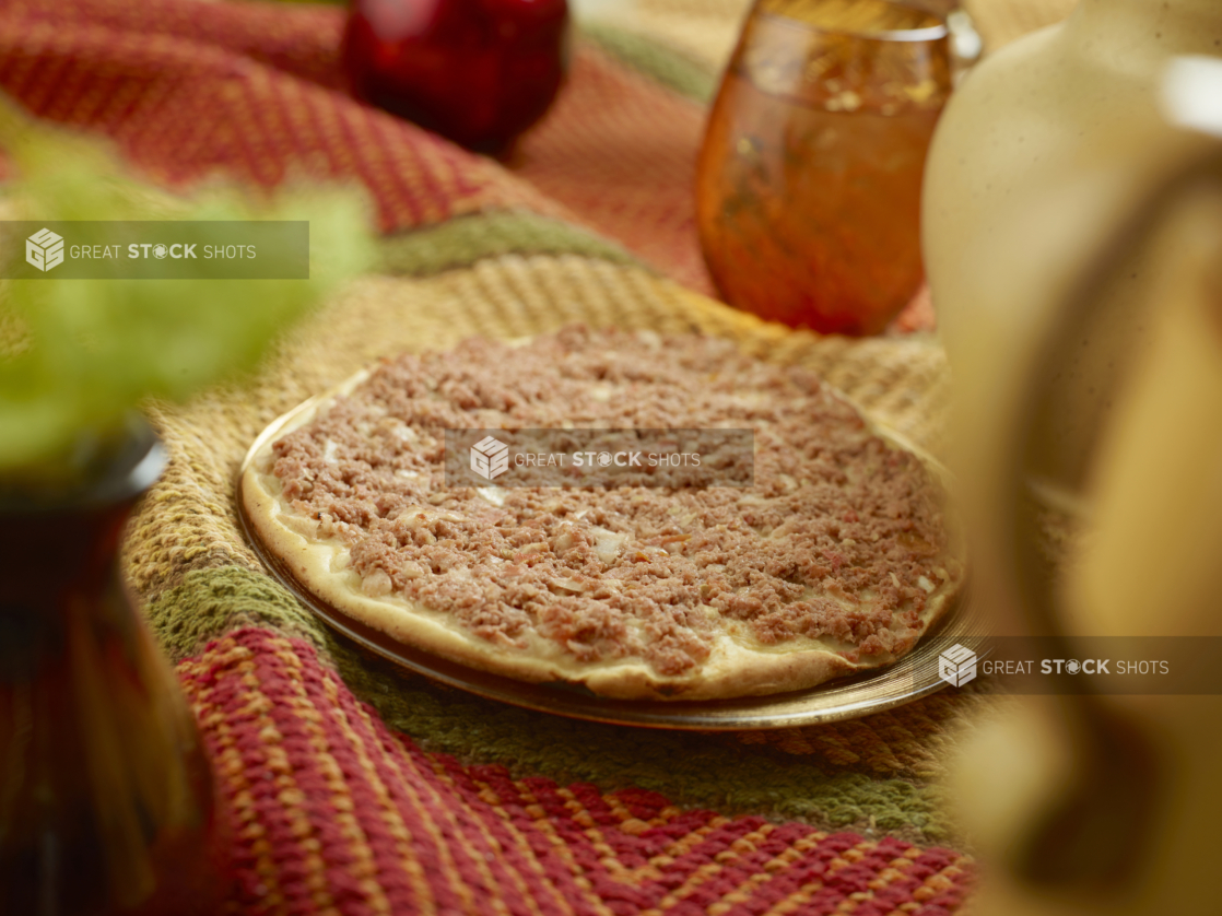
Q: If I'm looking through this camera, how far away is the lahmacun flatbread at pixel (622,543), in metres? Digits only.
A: 0.546
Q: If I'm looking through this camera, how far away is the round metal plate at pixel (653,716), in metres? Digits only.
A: 0.483
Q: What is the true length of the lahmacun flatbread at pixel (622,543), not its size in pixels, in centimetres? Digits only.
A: 24.2
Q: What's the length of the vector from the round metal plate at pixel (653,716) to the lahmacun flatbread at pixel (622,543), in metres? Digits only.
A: 0.079
